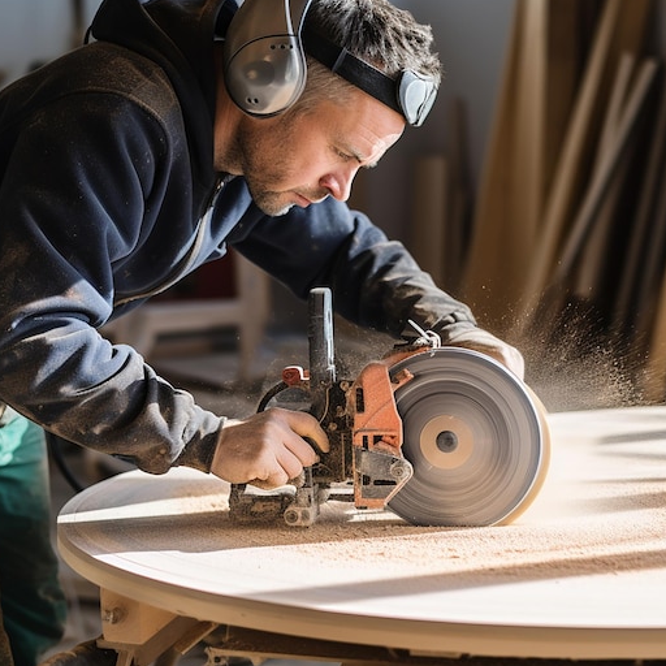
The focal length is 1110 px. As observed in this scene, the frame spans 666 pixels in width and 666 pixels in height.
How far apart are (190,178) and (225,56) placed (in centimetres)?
22

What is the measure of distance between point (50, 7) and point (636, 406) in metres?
6.25

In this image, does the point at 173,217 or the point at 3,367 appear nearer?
the point at 3,367

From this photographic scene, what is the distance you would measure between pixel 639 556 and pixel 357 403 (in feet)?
1.70

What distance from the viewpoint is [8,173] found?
1800mm

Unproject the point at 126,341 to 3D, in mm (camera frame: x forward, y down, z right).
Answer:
(6342, 48, -1170)

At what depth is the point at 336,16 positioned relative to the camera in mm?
1921

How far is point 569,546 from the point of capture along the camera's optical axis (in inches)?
69.6

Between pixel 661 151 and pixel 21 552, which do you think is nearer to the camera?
pixel 21 552

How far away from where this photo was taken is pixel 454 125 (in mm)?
7941

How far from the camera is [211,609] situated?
1564 millimetres

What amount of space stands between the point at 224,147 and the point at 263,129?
0.32ft

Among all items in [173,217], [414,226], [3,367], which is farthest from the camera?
[414,226]

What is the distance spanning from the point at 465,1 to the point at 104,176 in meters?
6.74

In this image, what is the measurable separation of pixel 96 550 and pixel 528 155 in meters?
5.03

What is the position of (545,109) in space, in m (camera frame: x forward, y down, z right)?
(6.28, -1.26, 1.20)

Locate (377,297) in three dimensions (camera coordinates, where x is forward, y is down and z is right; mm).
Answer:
(2498, -80, 101)

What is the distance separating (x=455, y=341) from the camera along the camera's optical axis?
219 centimetres

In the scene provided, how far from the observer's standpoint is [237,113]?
208 cm

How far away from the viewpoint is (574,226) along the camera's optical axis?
19.1 ft

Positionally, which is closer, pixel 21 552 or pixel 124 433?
pixel 124 433

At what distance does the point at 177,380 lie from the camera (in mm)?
7054

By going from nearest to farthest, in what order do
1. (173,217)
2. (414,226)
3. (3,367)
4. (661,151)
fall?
(3,367) < (173,217) < (661,151) < (414,226)
